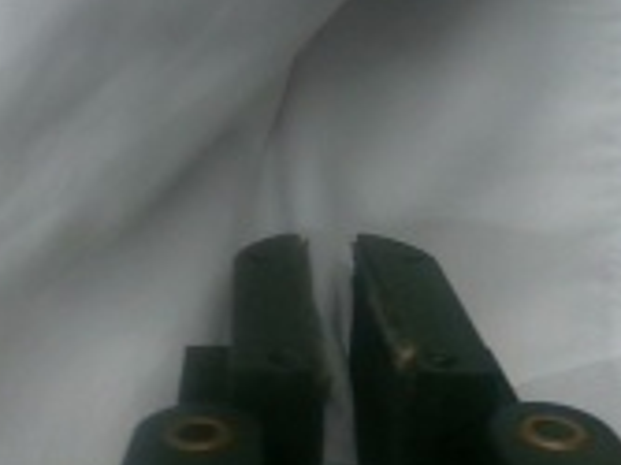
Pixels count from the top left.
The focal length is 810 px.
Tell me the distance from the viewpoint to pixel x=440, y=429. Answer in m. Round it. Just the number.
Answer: 0.07
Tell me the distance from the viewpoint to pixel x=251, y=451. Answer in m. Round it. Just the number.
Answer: 0.07
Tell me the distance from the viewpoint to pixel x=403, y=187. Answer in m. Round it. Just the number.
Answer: 0.10
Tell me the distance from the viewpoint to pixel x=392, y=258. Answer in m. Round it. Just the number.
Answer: 0.09
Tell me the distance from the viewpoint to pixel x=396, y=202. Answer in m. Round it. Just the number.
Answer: 0.10
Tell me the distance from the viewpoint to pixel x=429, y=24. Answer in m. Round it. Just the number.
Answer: 0.10
